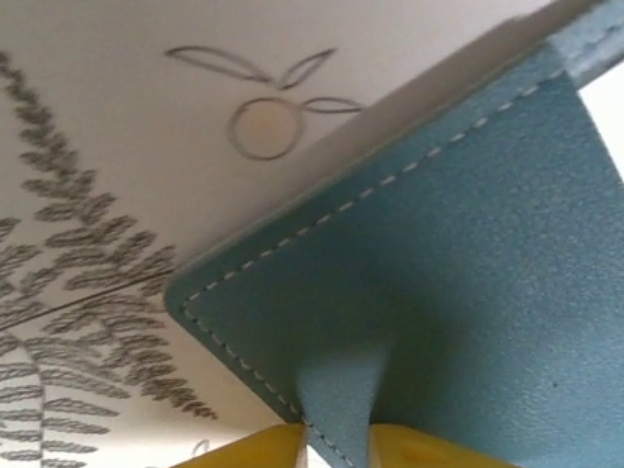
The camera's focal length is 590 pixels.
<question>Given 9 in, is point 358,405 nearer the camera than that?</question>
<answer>Yes</answer>
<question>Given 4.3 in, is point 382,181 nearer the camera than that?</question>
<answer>Yes</answer>
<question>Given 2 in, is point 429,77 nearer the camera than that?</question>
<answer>No</answer>
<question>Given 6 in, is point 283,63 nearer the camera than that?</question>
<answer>Yes</answer>
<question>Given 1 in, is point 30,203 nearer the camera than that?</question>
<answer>No</answer>
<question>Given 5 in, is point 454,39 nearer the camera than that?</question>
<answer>Yes</answer>
